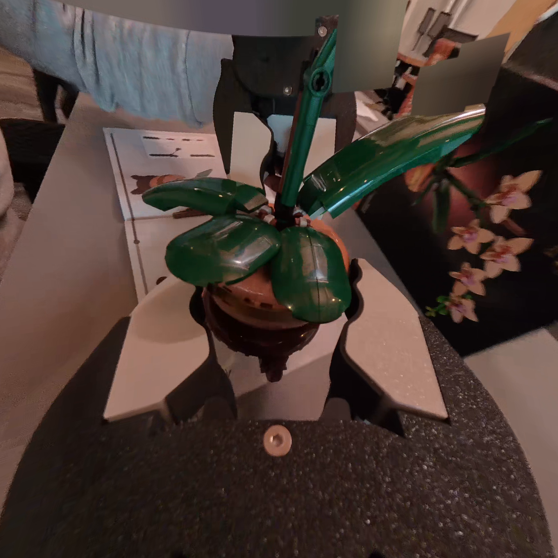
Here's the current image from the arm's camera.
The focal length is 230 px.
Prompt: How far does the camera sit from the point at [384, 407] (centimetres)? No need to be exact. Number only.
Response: 6

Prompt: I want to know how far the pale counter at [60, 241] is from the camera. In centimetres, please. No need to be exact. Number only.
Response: 21

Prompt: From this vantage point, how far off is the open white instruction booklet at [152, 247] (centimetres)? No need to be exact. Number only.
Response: 22

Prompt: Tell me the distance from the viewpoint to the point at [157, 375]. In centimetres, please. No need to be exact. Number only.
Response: 7

